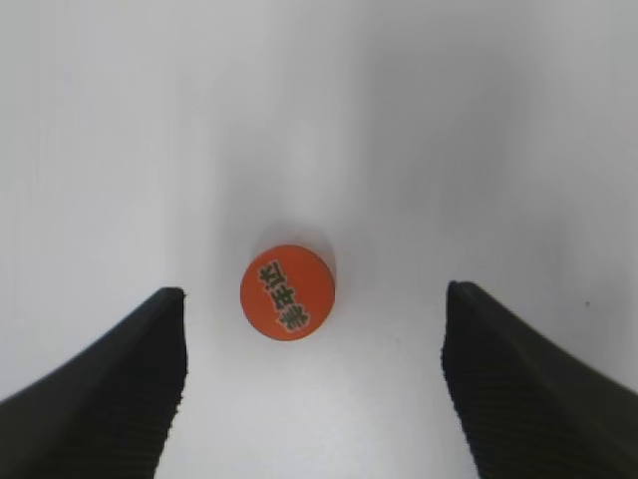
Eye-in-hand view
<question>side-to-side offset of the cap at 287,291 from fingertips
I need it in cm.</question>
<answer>left: 0.8 centimetres</answer>
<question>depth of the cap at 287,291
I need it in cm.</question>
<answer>14.5 centimetres</answer>
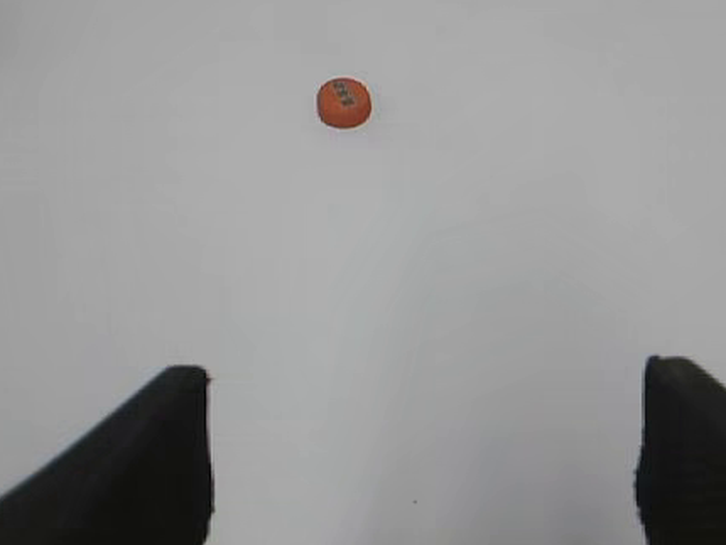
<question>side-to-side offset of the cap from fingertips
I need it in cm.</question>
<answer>left: 4.3 centimetres</answer>
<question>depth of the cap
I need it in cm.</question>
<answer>45.6 centimetres</answer>
